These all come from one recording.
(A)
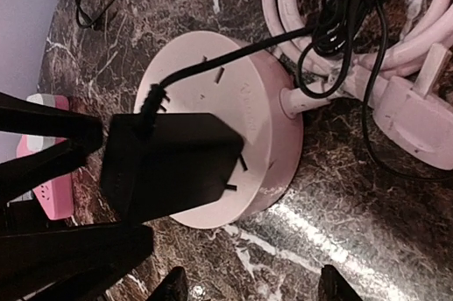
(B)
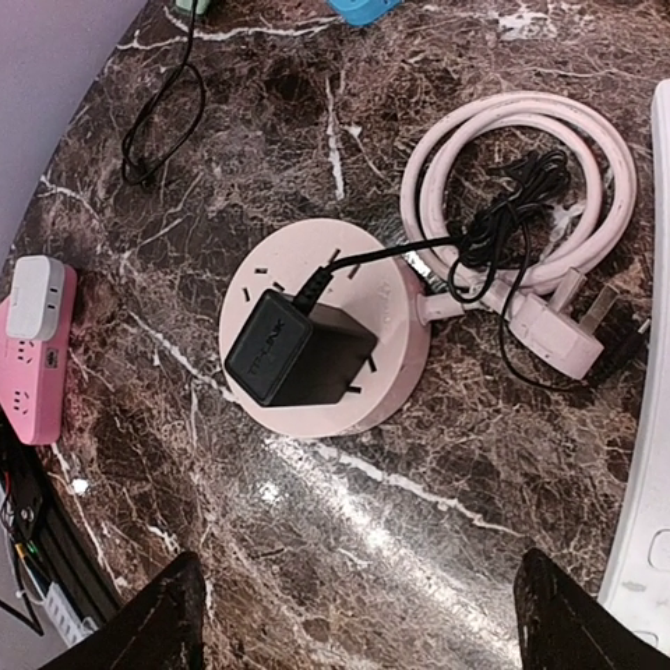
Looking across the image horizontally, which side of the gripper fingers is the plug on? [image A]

right

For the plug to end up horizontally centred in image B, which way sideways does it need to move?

left

